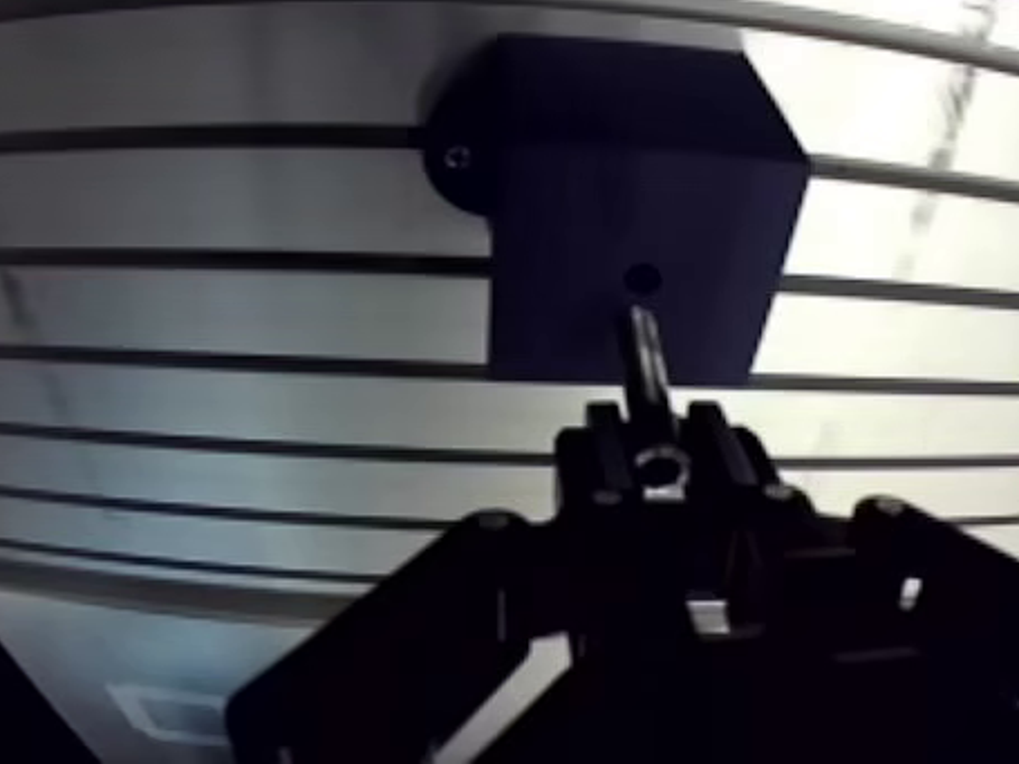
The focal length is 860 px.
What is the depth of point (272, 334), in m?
0.319
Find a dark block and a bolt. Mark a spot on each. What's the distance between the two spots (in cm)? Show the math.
Dark block: at (632, 166), depth ≈ 19.3 cm
Bolt: at (648, 359), depth ≈ 18.9 cm
Difference across the image ≈ 4.4 cm
Depth difference = 19.3 − 18.9 = 0.4 cm
Total distance = √(difference across the image² + depth difference²) = √(4.4² + 0.4²) = 4.4 cm
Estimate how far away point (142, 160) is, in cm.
26.7
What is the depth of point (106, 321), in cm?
31.4
